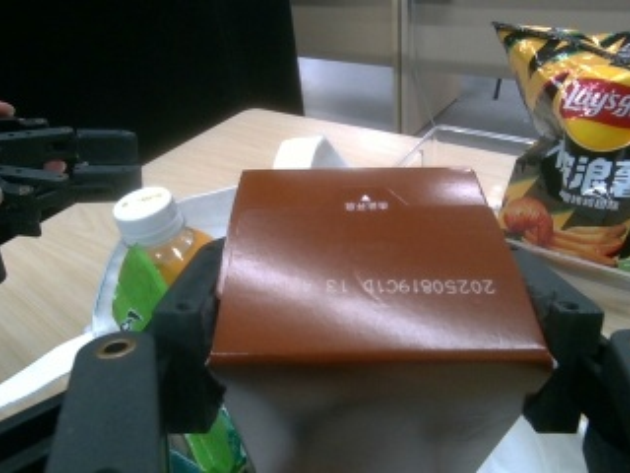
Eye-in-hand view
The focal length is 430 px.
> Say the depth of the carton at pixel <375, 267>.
79 mm
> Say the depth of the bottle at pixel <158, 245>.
211 mm
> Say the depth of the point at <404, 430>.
84 mm
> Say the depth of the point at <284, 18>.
1366 mm
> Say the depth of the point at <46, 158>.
301 mm
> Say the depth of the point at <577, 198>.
275 mm
